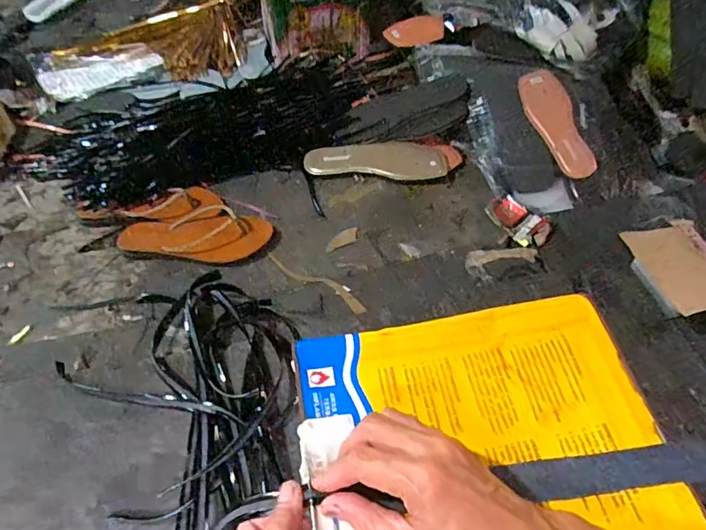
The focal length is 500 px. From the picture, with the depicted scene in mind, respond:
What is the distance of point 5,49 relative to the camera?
3.532 feet

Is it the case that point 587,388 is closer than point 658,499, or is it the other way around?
point 658,499

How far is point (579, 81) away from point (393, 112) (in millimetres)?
352

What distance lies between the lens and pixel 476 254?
30.85 inches

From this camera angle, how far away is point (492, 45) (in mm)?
975

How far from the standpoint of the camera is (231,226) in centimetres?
80.0

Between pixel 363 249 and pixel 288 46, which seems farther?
pixel 288 46

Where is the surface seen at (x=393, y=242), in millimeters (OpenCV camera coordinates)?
(67, -37, 841)

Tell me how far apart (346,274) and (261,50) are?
27.28 inches

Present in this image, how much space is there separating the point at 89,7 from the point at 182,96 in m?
0.544

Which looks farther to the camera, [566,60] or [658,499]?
[566,60]

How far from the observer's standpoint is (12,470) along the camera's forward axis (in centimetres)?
57.9

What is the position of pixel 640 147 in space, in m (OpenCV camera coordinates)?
(0.539, -0.219, 0.940)

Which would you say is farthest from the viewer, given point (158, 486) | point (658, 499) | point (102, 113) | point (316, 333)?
point (102, 113)

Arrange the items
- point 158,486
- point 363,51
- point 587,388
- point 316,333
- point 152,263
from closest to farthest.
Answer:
1. point 587,388
2. point 158,486
3. point 316,333
4. point 152,263
5. point 363,51

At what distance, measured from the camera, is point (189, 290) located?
0.756 meters

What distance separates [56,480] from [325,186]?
0.602 meters

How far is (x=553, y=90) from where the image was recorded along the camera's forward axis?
937 millimetres

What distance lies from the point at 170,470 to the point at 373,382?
337 millimetres

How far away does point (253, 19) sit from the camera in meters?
1.271

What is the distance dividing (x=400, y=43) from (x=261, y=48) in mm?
358

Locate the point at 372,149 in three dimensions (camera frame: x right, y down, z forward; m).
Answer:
(0.036, -0.213, 0.931)

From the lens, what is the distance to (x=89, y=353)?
2.220 feet
